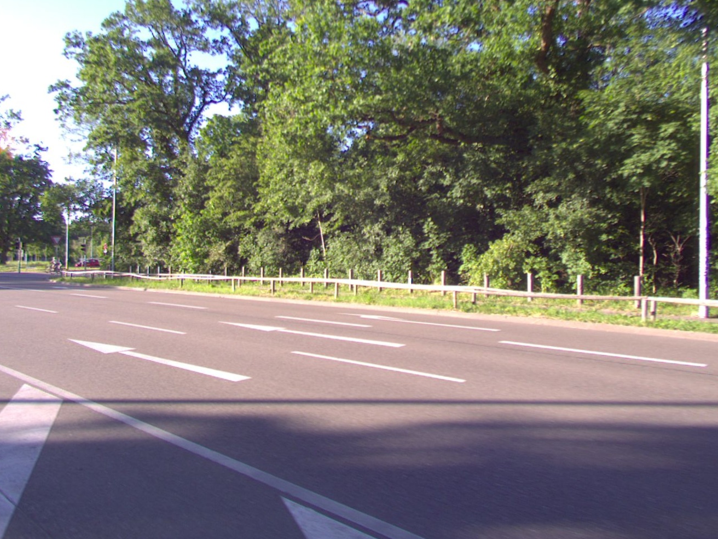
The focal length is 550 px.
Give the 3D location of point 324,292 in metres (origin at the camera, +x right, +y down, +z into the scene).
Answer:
(-1.27, 0.84, 20.19)

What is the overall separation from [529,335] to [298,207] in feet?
58.9

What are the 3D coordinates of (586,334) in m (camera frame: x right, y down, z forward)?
(4.64, 1.27, 11.35)

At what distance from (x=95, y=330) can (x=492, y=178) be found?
17.3 metres

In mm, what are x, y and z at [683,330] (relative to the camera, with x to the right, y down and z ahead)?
(6581, 1185, 11360)

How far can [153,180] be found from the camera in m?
38.1

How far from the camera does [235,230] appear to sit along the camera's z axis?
105ft

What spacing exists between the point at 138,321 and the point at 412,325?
6.11m

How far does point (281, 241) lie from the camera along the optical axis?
2922 centimetres

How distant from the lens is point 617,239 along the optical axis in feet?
68.6

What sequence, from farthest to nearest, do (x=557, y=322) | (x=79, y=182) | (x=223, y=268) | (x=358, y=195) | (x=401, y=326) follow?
(x=79, y=182) > (x=223, y=268) > (x=358, y=195) > (x=557, y=322) > (x=401, y=326)

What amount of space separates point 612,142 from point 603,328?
737cm

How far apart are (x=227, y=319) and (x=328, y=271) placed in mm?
12498

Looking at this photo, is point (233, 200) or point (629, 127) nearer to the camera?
point (629, 127)

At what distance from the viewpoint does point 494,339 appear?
9.99 meters

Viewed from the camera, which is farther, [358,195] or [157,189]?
[157,189]

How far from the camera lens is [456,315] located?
1461 centimetres

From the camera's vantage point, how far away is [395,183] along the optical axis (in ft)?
81.8

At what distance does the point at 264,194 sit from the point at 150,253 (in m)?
12.2

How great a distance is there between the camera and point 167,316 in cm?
1336

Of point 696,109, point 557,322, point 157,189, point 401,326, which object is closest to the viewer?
point 401,326

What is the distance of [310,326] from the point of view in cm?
1156

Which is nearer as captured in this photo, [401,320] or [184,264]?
[401,320]
